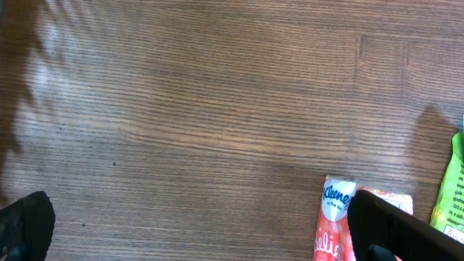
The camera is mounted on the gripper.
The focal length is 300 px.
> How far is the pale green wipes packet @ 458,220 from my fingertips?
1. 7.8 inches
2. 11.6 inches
1.
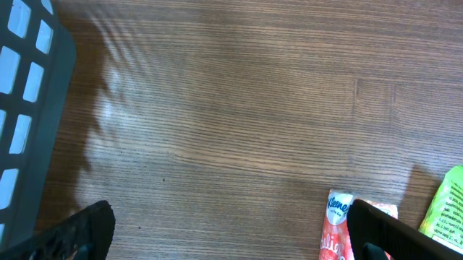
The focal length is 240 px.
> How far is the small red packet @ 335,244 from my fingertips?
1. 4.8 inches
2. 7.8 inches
1.
